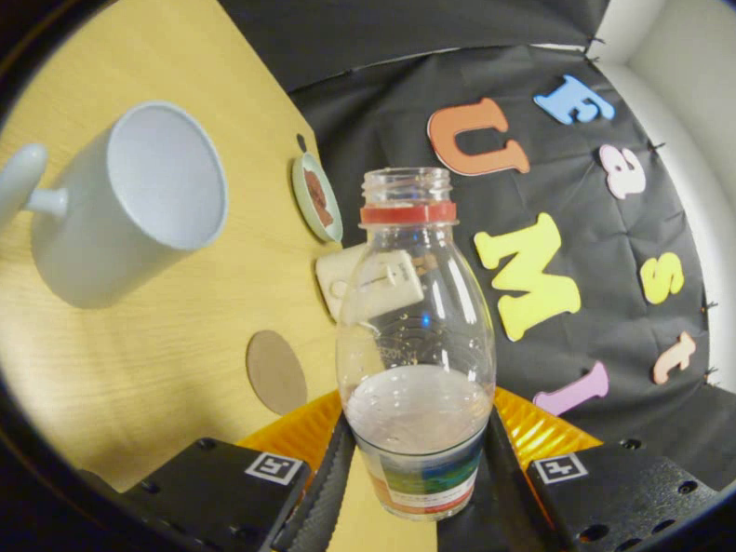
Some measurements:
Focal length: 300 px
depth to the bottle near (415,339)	92 millimetres
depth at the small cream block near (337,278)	482 millimetres
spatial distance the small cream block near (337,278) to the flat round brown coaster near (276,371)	202 millimetres
